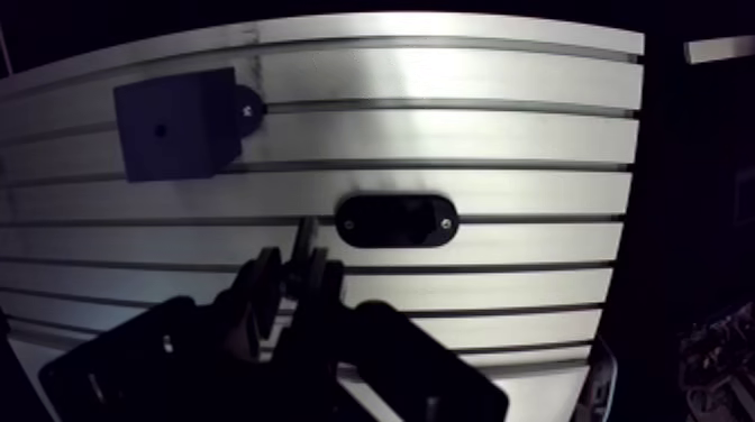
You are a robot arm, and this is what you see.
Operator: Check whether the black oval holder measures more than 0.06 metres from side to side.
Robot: nope
